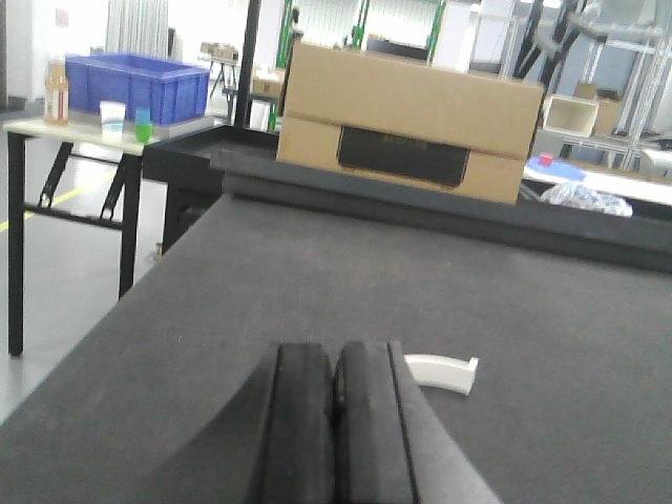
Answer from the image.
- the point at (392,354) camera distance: 4.3 inches
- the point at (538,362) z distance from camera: 23.0 inches
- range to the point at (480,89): 38.0 inches
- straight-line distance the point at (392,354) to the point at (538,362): 21.3 inches
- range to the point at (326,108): 39.1 inches
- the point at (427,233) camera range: 39.3 inches
